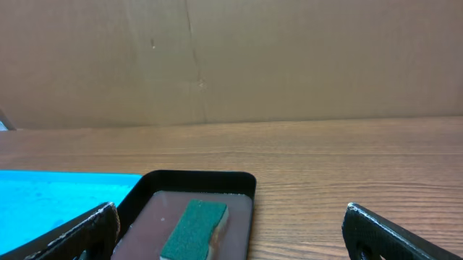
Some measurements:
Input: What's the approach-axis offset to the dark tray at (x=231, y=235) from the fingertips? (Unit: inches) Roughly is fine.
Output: It's 6 inches.
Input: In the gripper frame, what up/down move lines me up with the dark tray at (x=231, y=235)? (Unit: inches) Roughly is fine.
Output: Go 7 inches down.
